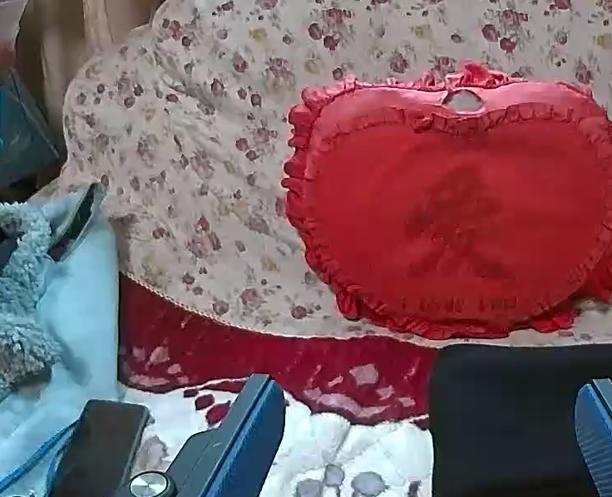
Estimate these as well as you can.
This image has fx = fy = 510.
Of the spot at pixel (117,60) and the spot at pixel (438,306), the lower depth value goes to the spot at pixel (438,306).
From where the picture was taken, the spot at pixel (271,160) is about 75 cm away.
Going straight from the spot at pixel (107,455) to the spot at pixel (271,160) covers 47 cm.
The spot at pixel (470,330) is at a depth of 58 cm.
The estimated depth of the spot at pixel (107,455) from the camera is 44 cm.
